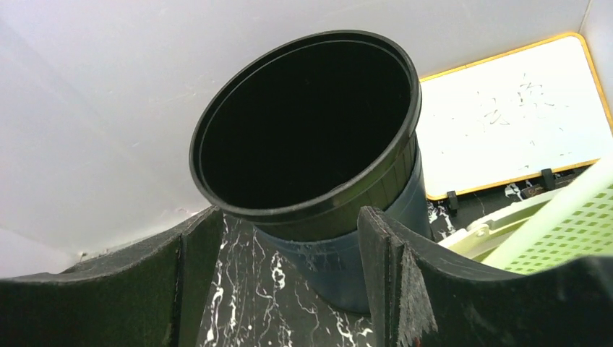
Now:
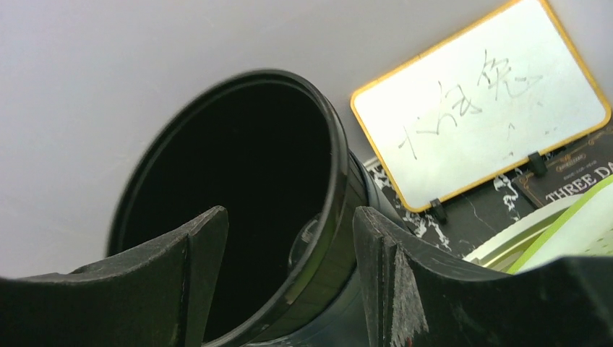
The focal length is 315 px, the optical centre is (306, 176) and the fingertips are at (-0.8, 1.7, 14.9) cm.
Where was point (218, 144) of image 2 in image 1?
[289, 90]
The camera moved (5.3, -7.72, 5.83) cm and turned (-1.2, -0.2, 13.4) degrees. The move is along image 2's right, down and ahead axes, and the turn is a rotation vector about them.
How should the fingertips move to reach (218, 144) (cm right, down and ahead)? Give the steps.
Match in image 1: (289, 90)
Lens distortion: small
With the camera's turn undone = (289, 90) rotated by (1.2, 0.2, -13.4) degrees = (270, 89)
Parallax in y = 89 - 144 = -55 px
Pixels from centre = 89 - 176 = -87 px
Depth = (focal length * move down - pixels from centre * move ahead) / parallax = (315 * (-7.72) - (-87) * 5.83) / (-55) = (-2431.8 - (-507.21)) / (-55) = -1924.59 / (-55) = 35.0 cm
Right of the camera = (x - centre x) * depth / focal length = (218 - 306) * 35.0 / 315 = -9.8 cm
Down from the camera = (y - centre y) * depth / focal length = (144 - 176) * 35.0 / 315 = -3.6 cm
From the fingertips = (right, down, depth) - fingertips = (-9.8, -3.6, 35.0) - (-0.8, 1.7, 14.9) = (-9.0, -5.3, 20.1) cm
Is that point where the fingertips would close? no
